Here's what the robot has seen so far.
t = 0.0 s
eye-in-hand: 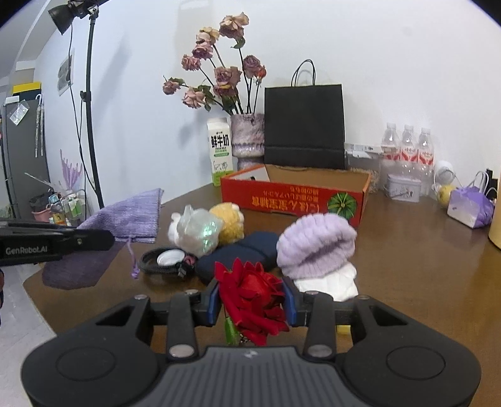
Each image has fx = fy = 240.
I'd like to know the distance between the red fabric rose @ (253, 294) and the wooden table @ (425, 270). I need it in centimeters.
It's about 29.7 cm.

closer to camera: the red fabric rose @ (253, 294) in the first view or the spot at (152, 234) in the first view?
Going with the red fabric rose @ (253, 294) in the first view.

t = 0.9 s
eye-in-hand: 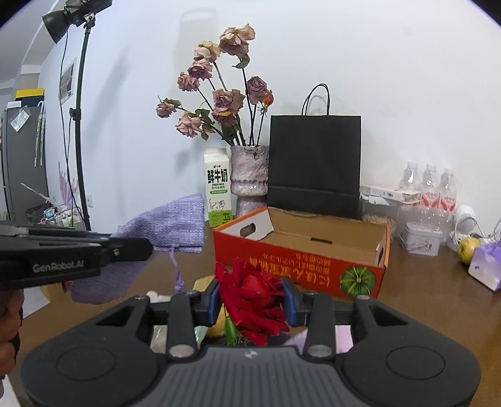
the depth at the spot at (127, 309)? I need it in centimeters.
7.4 cm from the camera.

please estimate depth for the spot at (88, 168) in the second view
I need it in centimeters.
The camera is 130.3 cm from the spot at (88, 168) in the second view.

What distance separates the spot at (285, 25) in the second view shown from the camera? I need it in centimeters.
About 62.3 cm.

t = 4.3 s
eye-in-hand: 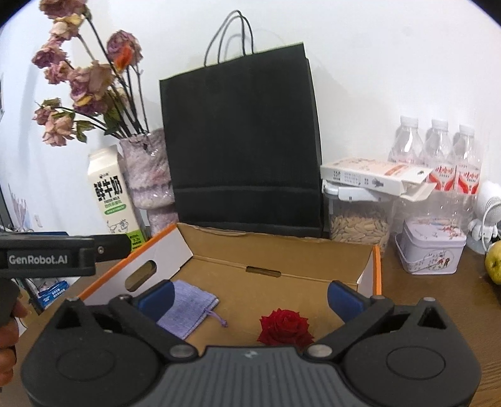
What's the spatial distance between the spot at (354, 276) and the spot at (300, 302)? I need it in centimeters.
My estimate is 8.3 cm.

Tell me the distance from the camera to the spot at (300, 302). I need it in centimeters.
The spot at (300, 302) sits about 28.3 cm away.

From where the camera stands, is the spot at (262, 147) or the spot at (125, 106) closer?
The spot at (262, 147) is in front.

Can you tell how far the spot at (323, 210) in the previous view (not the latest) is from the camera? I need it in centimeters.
Roughly 59.7 cm.

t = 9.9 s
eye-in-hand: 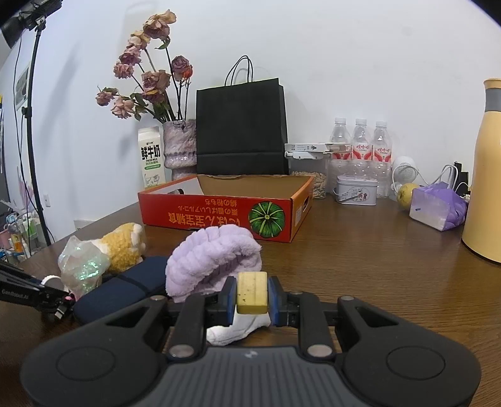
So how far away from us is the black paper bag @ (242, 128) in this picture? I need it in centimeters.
61.1 cm from the camera.

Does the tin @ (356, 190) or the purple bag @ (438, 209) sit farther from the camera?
The more distant is the tin.

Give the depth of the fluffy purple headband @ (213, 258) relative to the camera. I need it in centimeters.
That's 18.9 cm.

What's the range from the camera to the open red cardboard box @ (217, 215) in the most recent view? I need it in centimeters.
It's 39.0 cm away.

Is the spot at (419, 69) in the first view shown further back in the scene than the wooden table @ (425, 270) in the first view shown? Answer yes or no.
Yes

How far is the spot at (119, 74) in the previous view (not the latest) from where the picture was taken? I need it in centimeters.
Estimated at 23.1 cm.

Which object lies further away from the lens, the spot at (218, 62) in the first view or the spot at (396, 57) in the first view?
The spot at (218, 62) in the first view.

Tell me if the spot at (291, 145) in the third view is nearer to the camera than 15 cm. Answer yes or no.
No

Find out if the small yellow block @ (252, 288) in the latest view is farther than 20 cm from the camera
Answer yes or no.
No

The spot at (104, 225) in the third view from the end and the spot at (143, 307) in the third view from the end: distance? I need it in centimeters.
My estimate is 157.1 cm.

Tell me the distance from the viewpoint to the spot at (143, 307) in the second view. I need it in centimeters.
The camera is 7.5 cm from the spot at (143, 307) in the second view.

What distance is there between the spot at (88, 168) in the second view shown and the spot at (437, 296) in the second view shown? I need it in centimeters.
That's roughly 179.9 cm.

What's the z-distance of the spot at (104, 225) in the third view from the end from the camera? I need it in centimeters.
Estimated at 133.6 cm.

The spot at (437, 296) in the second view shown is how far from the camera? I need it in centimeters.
Approximately 30.0 cm.

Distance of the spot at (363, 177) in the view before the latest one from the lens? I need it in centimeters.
Its depth is about 28.4 cm.

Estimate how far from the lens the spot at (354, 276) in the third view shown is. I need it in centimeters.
Somewhere near 28.6 cm.

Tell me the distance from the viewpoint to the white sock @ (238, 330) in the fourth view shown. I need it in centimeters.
The depth is 17.0 cm.

